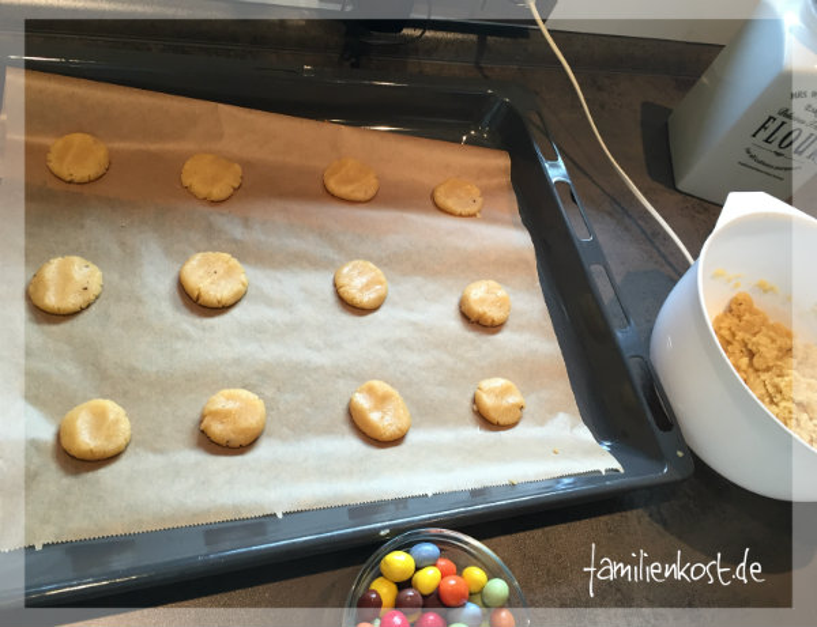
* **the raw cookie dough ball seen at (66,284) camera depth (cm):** 62.7
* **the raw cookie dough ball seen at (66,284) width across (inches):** 1.9
